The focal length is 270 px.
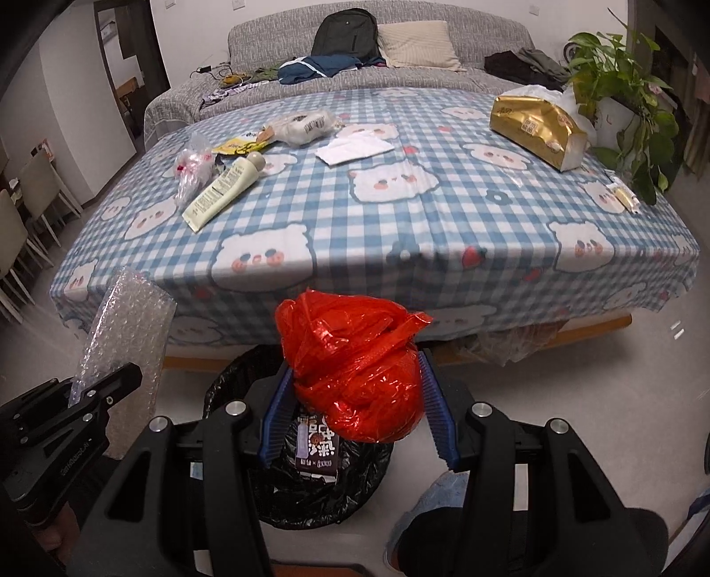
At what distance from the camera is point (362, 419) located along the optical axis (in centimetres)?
8.7

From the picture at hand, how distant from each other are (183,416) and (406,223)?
2.436 ft

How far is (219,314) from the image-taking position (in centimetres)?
28.2

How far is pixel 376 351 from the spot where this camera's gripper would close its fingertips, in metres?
0.033

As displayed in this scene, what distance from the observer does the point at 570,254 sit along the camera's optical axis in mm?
221

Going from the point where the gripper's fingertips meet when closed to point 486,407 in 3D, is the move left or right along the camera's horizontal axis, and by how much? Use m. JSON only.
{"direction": "right", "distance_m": 0.037}

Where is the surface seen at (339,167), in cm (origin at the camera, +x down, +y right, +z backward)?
(-15.0, -2.8, -31.3)

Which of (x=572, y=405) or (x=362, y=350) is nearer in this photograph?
(x=362, y=350)

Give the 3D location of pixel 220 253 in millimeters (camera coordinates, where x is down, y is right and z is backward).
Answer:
(-35, -137, -239)

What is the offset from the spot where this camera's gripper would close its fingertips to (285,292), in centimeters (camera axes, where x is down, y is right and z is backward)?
(-3.3, -7.3, -12.1)

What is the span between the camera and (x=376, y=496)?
1.501ft

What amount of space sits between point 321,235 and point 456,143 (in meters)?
0.264

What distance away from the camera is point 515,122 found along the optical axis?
333 millimetres

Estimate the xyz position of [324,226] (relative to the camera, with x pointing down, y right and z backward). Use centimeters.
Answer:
(-5.8, -3.5, -24.8)

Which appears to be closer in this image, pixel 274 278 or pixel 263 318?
pixel 274 278

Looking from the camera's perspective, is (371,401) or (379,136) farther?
(379,136)

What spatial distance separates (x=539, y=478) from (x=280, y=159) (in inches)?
16.16

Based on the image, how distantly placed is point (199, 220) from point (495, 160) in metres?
0.385

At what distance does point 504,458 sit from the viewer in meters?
0.052

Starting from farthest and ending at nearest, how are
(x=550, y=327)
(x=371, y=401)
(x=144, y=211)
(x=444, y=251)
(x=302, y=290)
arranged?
(x=550, y=327) > (x=144, y=211) > (x=302, y=290) > (x=444, y=251) > (x=371, y=401)

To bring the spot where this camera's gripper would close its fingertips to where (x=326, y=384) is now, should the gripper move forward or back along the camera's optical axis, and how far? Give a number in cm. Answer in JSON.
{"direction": "back", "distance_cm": 3.7}

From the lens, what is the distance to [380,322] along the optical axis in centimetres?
10.7

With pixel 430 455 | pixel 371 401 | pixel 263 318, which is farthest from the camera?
pixel 430 455

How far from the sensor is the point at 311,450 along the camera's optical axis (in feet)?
1.578

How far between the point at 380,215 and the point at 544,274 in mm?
184

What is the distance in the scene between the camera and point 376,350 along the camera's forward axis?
0.326ft

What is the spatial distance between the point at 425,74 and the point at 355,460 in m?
1.403
